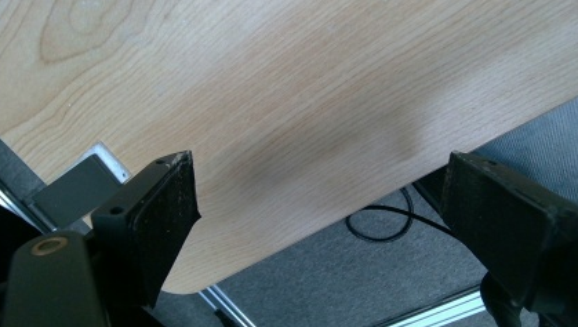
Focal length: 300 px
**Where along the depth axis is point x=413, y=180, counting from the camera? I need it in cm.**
12.1

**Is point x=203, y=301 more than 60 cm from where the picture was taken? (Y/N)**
Y

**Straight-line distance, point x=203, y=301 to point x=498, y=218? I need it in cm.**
116.4

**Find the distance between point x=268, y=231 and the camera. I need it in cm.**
13.9

